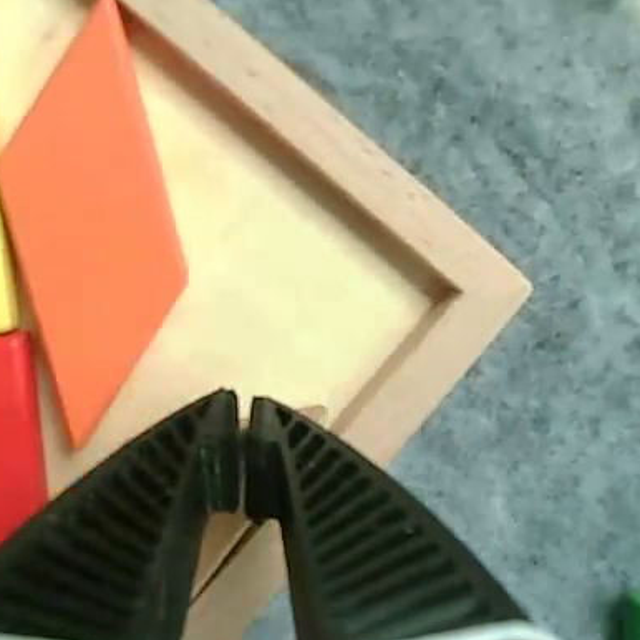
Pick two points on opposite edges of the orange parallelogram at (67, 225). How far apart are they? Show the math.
Real size ≈ 2.5 cm
Endpoints: (10, 240), (168, 200)
Size in the image = sqrt((168 - 10)^2 + (240 - 200)^2) = 163 px
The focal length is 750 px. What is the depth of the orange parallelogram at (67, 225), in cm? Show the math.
Distance from the camera = focal length * real size / size in the image = 750 * 2.5 / 163 = 11.5 cm
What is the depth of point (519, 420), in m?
0.14
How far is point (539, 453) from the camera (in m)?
0.14
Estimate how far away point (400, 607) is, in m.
0.08
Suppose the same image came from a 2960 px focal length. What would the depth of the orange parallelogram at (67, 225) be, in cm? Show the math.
Distance from the camera = focal length * real size / size in the image = 2960 * 2.5 / 163 = 45.4 cm
